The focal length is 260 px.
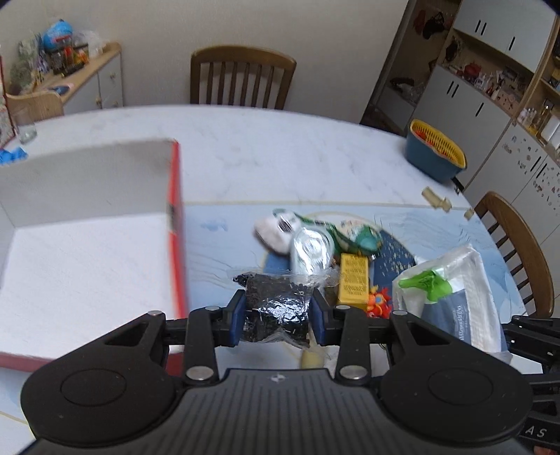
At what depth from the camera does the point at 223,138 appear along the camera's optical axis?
1.492 ft

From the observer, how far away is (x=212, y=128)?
469 millimetres

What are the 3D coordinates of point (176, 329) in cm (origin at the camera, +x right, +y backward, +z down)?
(-3.9, -9.1, 3.7)

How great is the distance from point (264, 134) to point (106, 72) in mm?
741

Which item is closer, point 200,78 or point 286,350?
point 286,350

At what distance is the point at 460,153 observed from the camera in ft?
1.782

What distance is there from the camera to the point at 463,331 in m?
0.130

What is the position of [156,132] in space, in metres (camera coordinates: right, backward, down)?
(-0.227, -0.430, -0.188)

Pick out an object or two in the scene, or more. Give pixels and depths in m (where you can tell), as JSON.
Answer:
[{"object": "yellow block", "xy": [354, 278], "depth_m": 0.271}, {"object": "open red box", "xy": [177, 224]}, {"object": "small orange toy", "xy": [378, 301], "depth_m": 0.287}, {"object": "white table", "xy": [280, 151], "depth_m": 0.464}, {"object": "silver foil pouch", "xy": [312, 252], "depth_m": 0.295}, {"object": "glass", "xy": [26, 128]}]

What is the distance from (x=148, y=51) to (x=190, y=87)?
27.3 cm

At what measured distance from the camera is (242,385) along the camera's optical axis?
0.176 ft

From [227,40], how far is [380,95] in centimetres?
246.8

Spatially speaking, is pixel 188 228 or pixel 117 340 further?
pixel 188 228

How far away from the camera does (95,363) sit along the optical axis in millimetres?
53

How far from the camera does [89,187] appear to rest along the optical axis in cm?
24.9

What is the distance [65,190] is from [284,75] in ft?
3.377

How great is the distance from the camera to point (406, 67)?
91.32 inches

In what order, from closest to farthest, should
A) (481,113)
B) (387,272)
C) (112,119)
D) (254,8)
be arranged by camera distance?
(387,272), (112,119), (254,8), (481,113)
